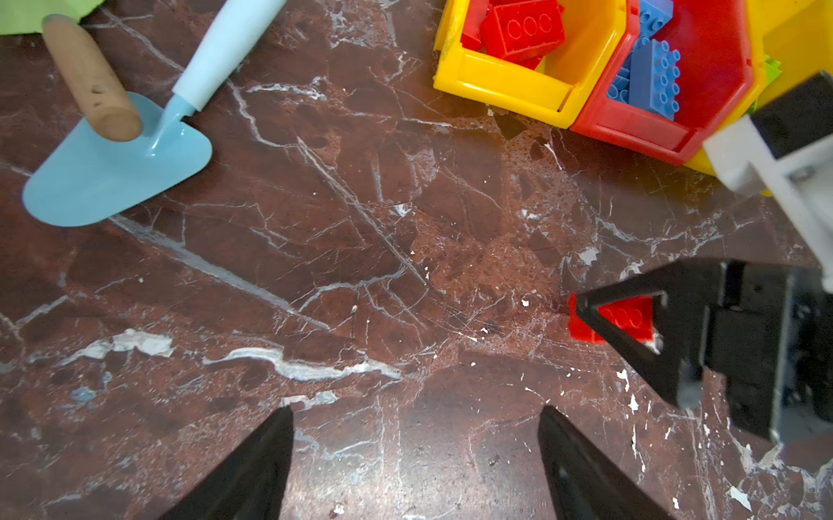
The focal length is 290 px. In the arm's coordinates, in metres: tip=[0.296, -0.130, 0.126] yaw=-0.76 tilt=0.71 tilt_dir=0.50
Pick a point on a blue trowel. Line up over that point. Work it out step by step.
Blue trowel: pixel (116, 180)
Going straight down, the gripper lands at: (373, 369)
Error right in the picture ≈ -0.155 m
Error up in the picture ≈ 0.107 m
Picture right, in the arm's axes = (cos(yaw), sin(yaw)) = (cos(-0.76), sin(-0.76)) = (0.725, -0.689)
Picture up, in the arm's axes = (-sin(yaw), cos(yaw)) = (0.689, 0.725)
Move = error right * picture right + error up * picture up = -0.155 * (0.725, -0.689) + 0.107 * (0.689, 0.725) = (-0.039, 0.184) m
Target = tip + move = (0.296, -0.130) + (-0.039, 0.184) = (0.257, 0.054) m
Distance to move = sqrt((-0.039)^2 + 0.184^2) = 0.188 m
Lined up already (within 0.02 m)? 0.188 >= 0.02, so no
